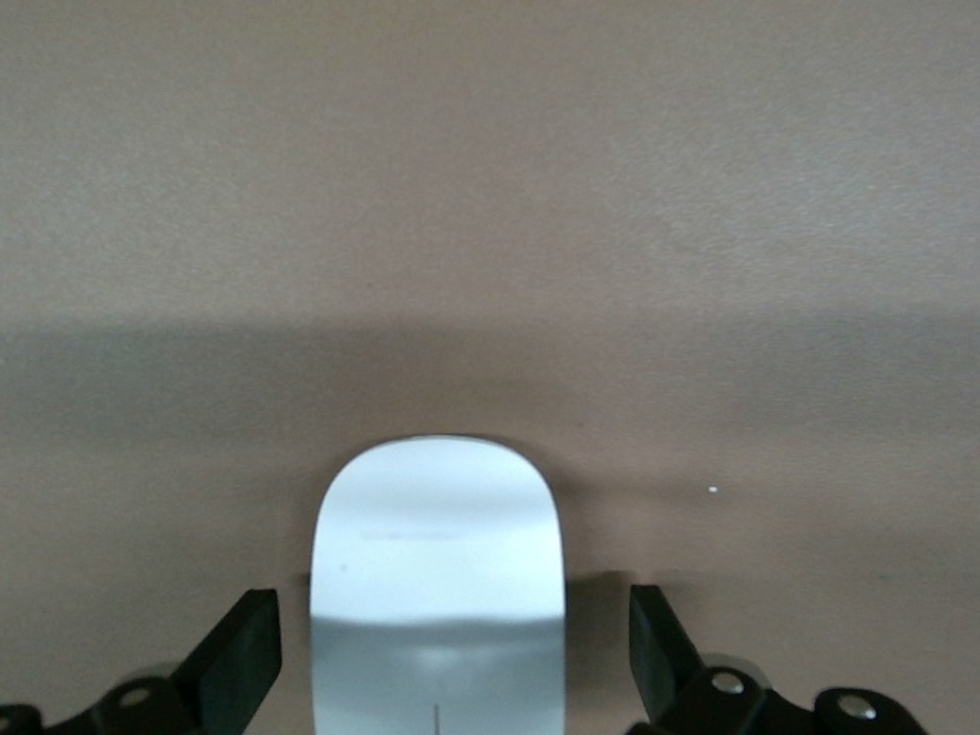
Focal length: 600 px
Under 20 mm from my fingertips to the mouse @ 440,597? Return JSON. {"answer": false}
